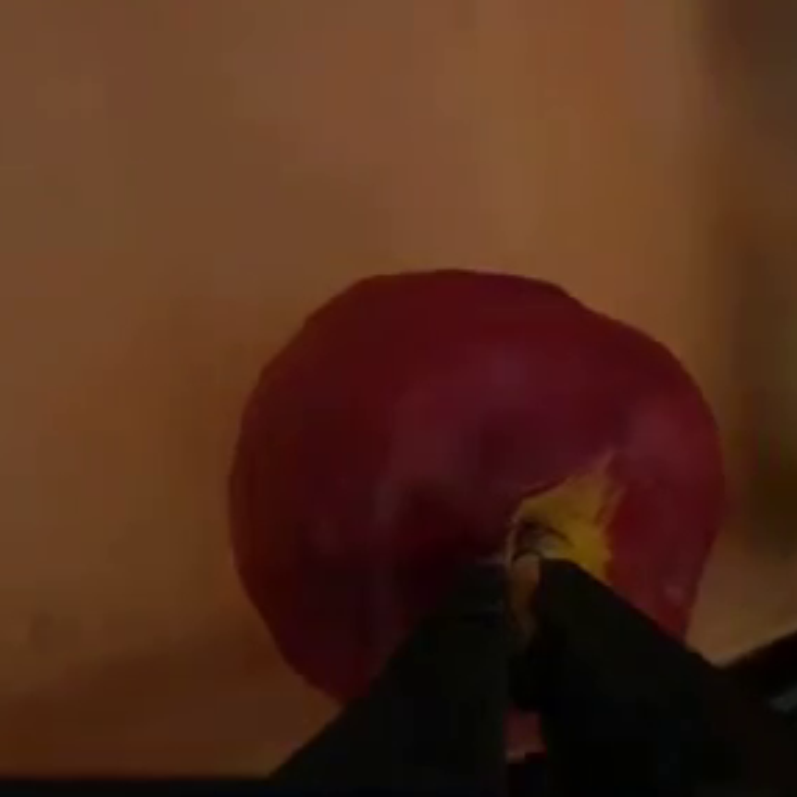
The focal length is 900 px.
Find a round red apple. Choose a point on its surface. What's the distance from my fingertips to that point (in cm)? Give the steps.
Where the fingertips would meet: pixel (525, 606), depth ~ 11.0 cm
Round red apple: pixel (479, 509), depth ~ 11.2 cm
Forward = object depth - fingertip depth = 11.2 - 11.0 = 0.2 cm
Right of the fingertips ~ -0.6 cm
Down from the fingertips ~ -1.2 cm
Total distance = sqrt(forward**2 + right**2 + down**2) = sqrt(0.2**2 + (-0.6)**2 + (-1.2)**2) = 1.4 cm
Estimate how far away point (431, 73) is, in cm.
20.7
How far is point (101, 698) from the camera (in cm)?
19.0
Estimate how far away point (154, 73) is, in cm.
18.1
